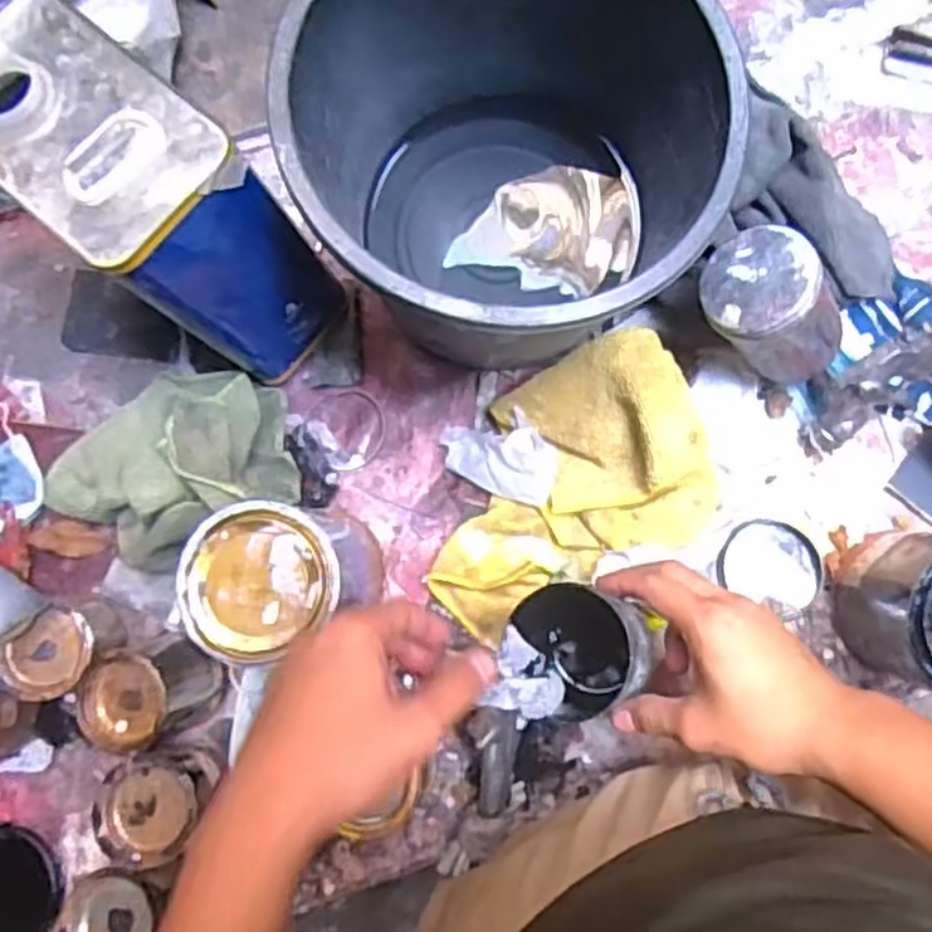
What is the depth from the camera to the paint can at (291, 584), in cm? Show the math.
Edge pixels: (174, 583), (382, 583)
Physical size across the line of sight ≈ 15.0 cm
Apparent size = 382 - 174 = 208 px
Focal length ≈ 860 px
Depth = focal length · physical size / apparent size = 860 · 15.0 / 208 = 62.0 cm
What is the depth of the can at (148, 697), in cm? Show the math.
Edge pixels: (86, 743), (218, 662)
Physical size across the line of sight ≈ 11.4 cm
Apparent size = √((218 - 86)² + (743 - 662)²) = 155 px
Depth = focal length · physical size / apparent size = 860 · 11.4 / 155 = 63.3 cm
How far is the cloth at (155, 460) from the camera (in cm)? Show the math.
Edge pixels: (55, 511), (278, 390)
Physical size across the line of sight ≈ 19.4 cm
Apparent size = √((278 - 55)² + (511 - 390)²) = 254 px
Depth = focal length · physical size / apparent size = 860 · 19.4 / 254 = 65.7 cm
